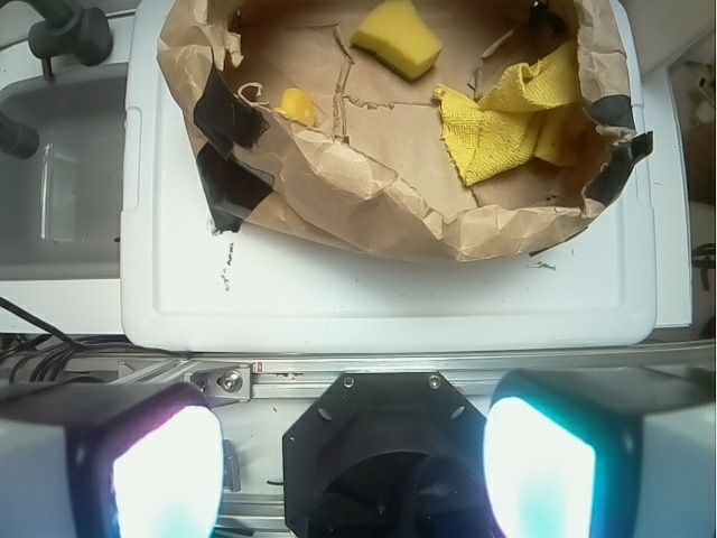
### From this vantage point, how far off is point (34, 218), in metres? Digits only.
0.297

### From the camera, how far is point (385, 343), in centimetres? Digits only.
27.7

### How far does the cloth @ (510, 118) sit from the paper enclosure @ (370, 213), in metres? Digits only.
0.137

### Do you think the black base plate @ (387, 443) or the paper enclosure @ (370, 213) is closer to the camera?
paper enclosure

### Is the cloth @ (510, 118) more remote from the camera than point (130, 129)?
No

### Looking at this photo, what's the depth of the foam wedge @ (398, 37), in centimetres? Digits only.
25.8

